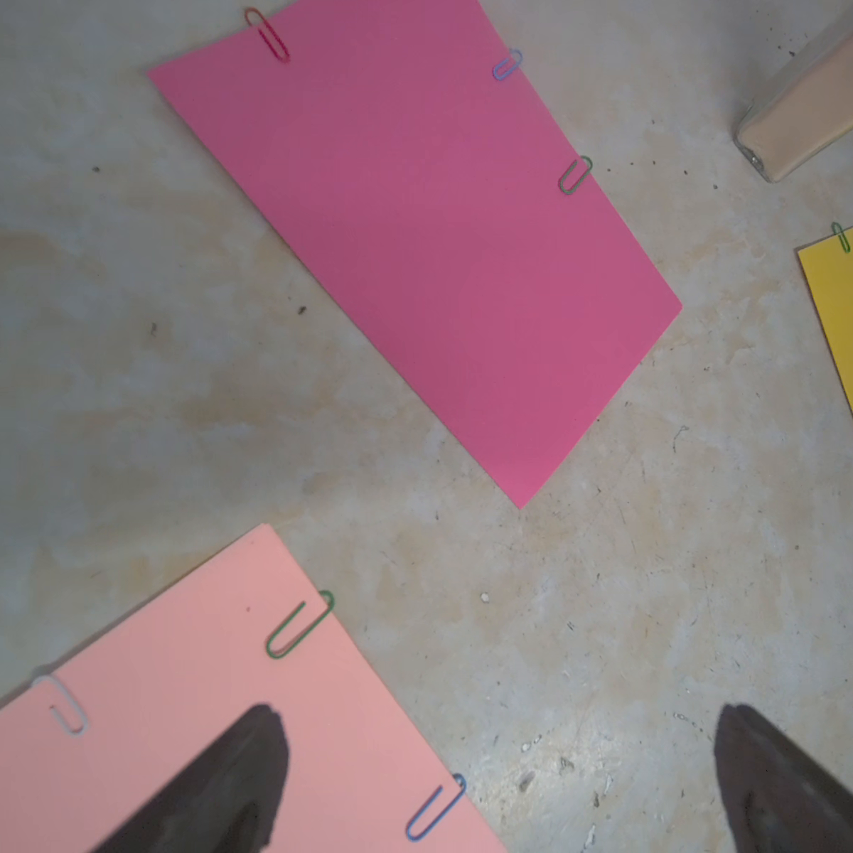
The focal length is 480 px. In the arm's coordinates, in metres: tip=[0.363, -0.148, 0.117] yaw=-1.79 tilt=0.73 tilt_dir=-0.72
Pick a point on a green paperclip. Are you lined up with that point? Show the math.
Green paperclip: at (325, 593)
Where the gripper would land if lowered vertically: (386, 628)
Error right in the picture ≈ -0.023 m
Error up in the picture ≈ 0.013 m
Picture right, in the arm's axes = (cos(yaw), sin(yaw)) = (cos(-1.79), sin(-1.79)) = (-0.217, -0.976)
Picture up, in the arm's axes = (-sin(yaw), cos(yaw)) = (0.976, -0.217)
Move = error right * picture right + error up * picture up = -0.023 * (-0.217, -0.976) + 0.013 * (0.976, -0.217) = (0.018, 0.020) m
Target = tip + move = (0.363, -0.148) + (0.018, 0.020) = (0.381, -0.128) m
Length of the move = sqrt(0.018^2 + 0.020^2) = 0.027 m
Lined up (within 0.02 m)? 0.027 >= 0.02, so no
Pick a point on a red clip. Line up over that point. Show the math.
Red clip: at (283, 55)
Where the gripper would land if lowered vertically: (386, 628)
Error right in the picture ≈ -0.051 m
Error up in the picture ≈ 0.214 m
Picture right, in the arm's axes = (cos(yaw), sin(yaw)) = (cos(-1.79), sin(-1.79)) = (-0.217, -0.976)
Picture up, in the arm's axes = (-sin(yaw), cos(yaw)) = (0.976, -0.217)
Move = error right * picture right + error up * picture up = -0.051 * (-0.217, -0.976) + 0.214 * (0.976, -0.217) = (0.220, 0.003) m
Target = tip + move = (0.363, -0.148) + (0.220, 0.003) = (0.583, -0.145) m
Length of the move = sqrt(0.220^2 + 0.003^2) = 0.220 m
Lined up already (within 0.02 m)? 0.220 >= 0.02, so no
